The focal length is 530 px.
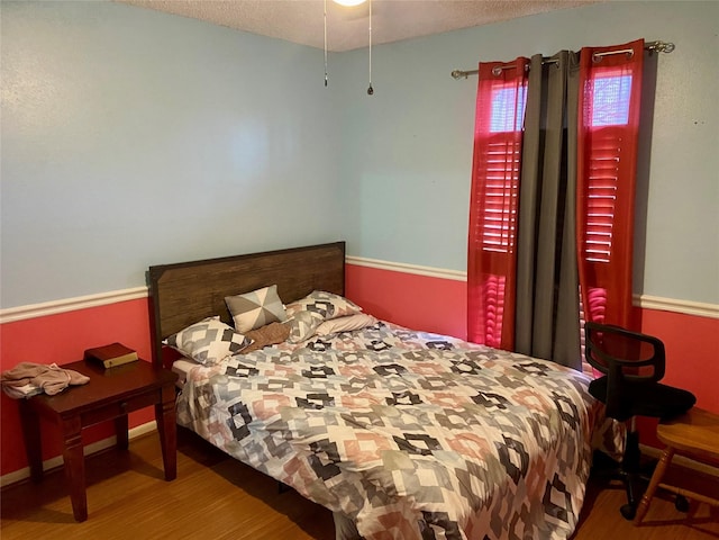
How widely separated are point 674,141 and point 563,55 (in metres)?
0.71

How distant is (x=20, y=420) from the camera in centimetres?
261

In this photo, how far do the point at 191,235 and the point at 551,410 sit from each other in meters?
2.22

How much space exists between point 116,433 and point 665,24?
359cm

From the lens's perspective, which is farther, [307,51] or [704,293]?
[307,51]

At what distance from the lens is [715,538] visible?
7.43 feet

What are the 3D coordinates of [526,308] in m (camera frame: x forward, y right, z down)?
(3.05, 0.96, 0.22)

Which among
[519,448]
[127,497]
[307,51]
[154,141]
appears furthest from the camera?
[307,51]

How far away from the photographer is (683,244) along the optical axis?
8.68 feet

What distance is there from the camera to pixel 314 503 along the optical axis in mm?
2504

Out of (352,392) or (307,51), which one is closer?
(352,392)

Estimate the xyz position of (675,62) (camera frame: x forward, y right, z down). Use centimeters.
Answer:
(256, 153, -100)

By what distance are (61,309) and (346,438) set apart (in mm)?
1650

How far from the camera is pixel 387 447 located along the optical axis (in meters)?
2.06

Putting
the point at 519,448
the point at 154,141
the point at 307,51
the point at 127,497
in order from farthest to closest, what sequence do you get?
1. the point at 307,51
2. the point at 154,141
3. the point at 127,497
4. the point at 519,448

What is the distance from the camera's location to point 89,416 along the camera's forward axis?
236 cm

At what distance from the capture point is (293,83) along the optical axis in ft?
11.9

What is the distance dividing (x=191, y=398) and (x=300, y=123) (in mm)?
2000

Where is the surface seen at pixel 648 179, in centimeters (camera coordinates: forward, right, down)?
(270, 148, -46)

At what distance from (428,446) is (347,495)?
37 cm

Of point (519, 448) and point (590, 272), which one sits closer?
point (519, 448)

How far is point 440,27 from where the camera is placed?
3230 millimetres

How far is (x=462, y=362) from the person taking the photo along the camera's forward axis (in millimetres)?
2943
